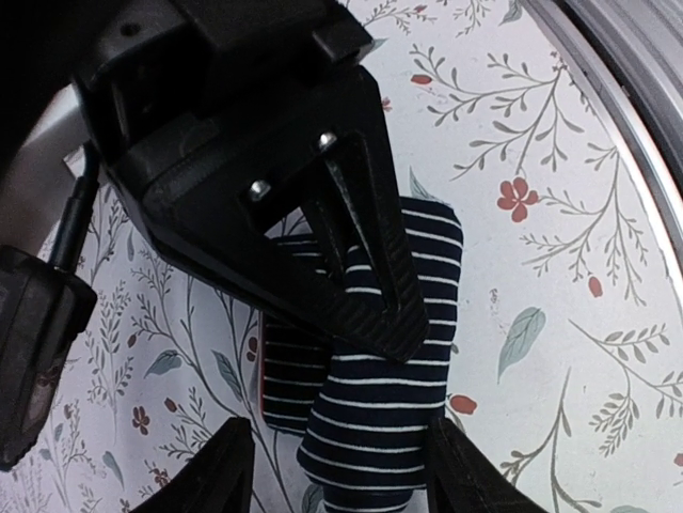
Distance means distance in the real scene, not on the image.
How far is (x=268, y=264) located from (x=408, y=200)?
0.060m

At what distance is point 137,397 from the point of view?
18.0 centimetres

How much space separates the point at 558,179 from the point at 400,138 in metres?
0.075

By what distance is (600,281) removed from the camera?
0.389ft

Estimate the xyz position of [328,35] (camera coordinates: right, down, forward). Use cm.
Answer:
(-0.2, -4.8, 7.1)

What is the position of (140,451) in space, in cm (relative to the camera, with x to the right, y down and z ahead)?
(-11.6, 11.7, 17.0)

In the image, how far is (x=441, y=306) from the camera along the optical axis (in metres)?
0.111

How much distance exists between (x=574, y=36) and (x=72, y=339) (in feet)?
0.855

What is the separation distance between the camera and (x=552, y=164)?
0.448ft

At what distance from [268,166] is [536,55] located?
16.3 centimetres

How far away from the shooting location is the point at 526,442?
4.44 inches

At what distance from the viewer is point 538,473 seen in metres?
0.107

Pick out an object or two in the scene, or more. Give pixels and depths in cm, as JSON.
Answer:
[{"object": "roll", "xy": [390, 406], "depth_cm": 9.6}]

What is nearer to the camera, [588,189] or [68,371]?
[588,189]

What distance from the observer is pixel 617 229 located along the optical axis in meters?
0.120

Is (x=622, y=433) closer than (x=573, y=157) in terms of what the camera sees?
Yes

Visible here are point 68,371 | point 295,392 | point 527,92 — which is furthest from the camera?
point 68,371

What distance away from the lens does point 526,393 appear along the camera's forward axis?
118 mm
